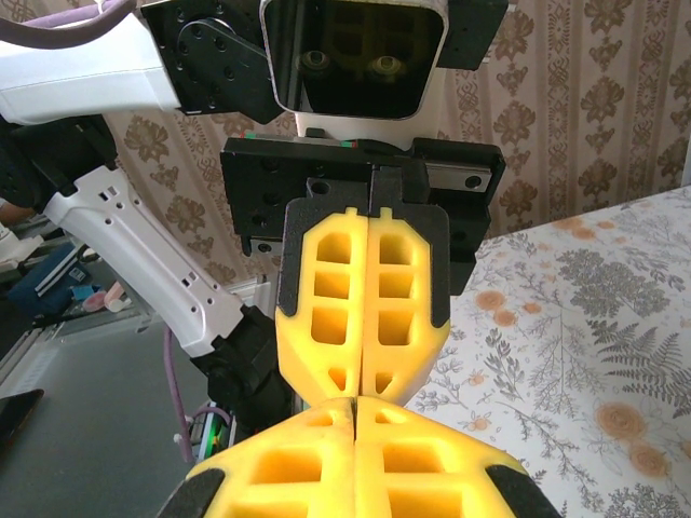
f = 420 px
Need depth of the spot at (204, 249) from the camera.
752 millimeters

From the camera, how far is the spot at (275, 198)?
155 millimeters

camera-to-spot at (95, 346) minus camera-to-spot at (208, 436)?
224 millimeters

